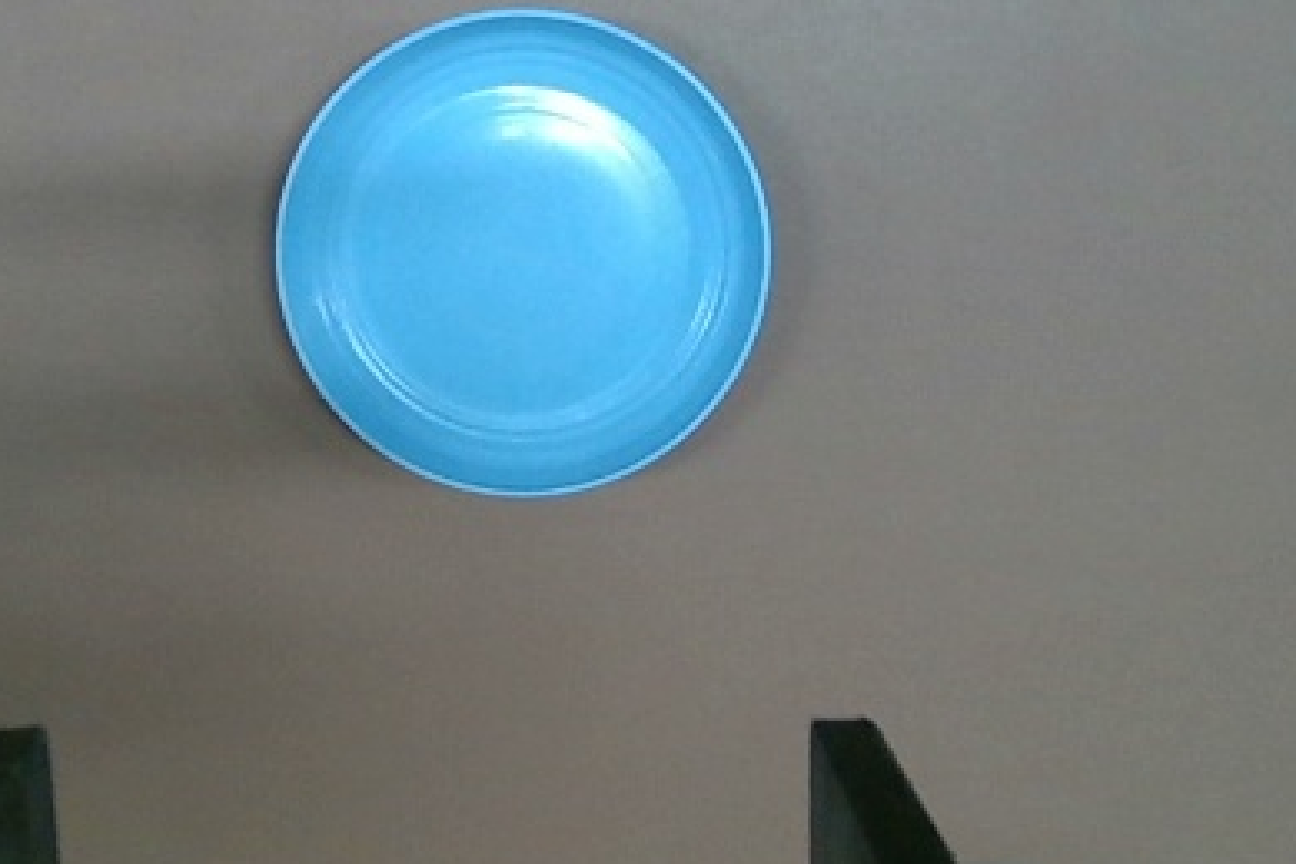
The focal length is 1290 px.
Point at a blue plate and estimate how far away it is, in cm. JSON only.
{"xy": [523, 254], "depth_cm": 53.1}
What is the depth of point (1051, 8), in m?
0.52
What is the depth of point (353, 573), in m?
0.56
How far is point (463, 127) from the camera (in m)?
0.52
